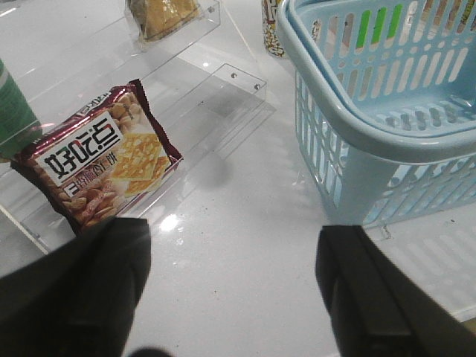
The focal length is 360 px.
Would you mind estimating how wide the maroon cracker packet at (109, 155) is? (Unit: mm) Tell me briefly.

Around 138 millimeters across.

